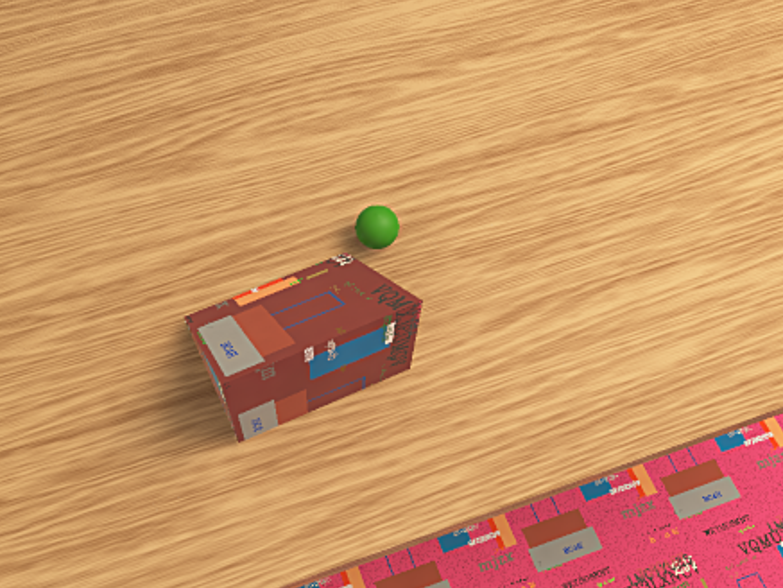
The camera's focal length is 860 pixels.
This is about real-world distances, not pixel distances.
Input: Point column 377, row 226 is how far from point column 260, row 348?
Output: About 18.4 centimeters.
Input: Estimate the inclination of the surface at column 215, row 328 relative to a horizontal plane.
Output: About 43 degrees.
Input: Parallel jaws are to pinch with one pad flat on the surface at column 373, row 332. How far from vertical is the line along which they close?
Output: About 89 degrees.
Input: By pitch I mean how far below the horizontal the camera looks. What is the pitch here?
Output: About 61 degrees.
